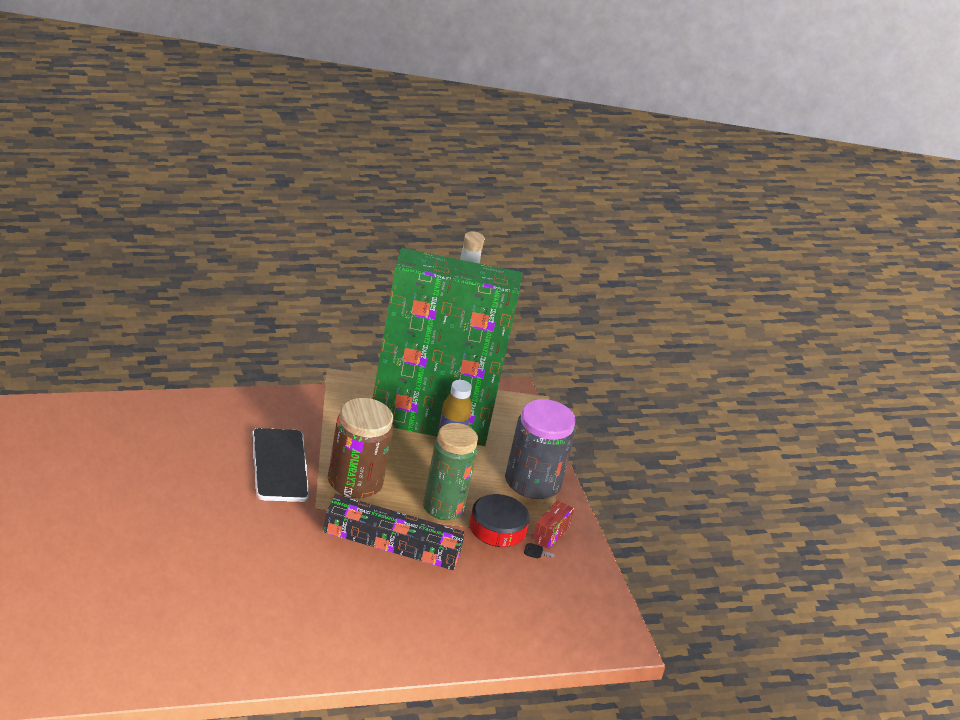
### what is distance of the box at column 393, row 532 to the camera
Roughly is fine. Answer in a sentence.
Judging by eye, the box at column 393, row 532 is 281cm from the camera.

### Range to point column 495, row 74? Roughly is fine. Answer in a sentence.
The picture puts point column 495, row 74 at a depth of 527cm.

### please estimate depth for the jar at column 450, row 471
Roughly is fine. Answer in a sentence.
Looking through the camera, the jar at column 450, row 471 is about 285cm away.

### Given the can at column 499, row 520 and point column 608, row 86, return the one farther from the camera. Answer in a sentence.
Between the can at column 499, row 520 and point column 608, row 86, the object deeper in the scene is point column 608, row 86.

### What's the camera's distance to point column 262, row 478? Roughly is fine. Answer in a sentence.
Judging by eye, point column 262, row 478 is 290cm from the camera.

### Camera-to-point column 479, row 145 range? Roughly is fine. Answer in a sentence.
Looking through the camera, point column 479, row 145 is about 504cm away.

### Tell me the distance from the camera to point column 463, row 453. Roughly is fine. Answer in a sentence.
The picture puts point column 463, row 453 at a depth of 283cm.

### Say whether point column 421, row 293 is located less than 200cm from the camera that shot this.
no

